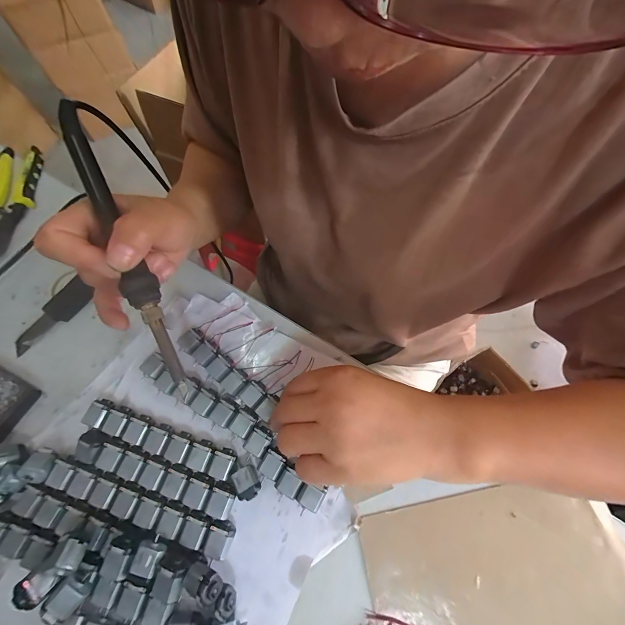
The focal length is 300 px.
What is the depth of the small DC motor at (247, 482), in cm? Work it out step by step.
Edges: (239, 466), (253, 498)
Physical size across the view: about 2.8 cm
Apparent size = sqrt((253 - 239)^2 + (498 - 466)^2) = 35 px
Depth = focal length * physical size / apparent size = 300 * 2.8 / 35 = 24.0 cm
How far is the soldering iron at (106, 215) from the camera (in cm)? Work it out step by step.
Edges: (76, 101), (184, 396)
Physical size across the view: about 20.3 cm
Apparent size = sqrt((184 - 76)^2 + (396 - 101)^2) = 314 px
Depth = focal length * physical size / apparent size = 300 * 20.3 / 314 = 19.4 cm
